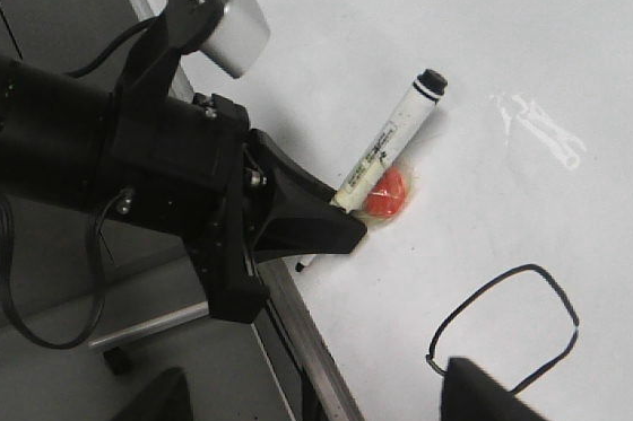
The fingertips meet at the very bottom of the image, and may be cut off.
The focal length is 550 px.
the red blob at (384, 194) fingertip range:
18.8 centimetres
